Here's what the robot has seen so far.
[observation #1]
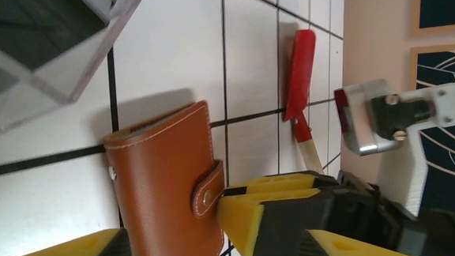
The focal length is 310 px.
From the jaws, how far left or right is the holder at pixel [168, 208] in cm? My estimate is 2.2 cm to the left.
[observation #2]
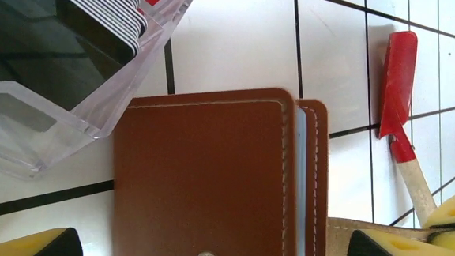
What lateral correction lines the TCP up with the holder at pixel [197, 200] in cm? About 0.5 cm to the left, I think.
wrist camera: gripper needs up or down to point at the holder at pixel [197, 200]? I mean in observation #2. Head up to aim at the holder at pixel [197, 200].
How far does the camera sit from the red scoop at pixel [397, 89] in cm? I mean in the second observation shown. About 27.7 cm from the camera.
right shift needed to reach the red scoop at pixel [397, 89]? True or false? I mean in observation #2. True.
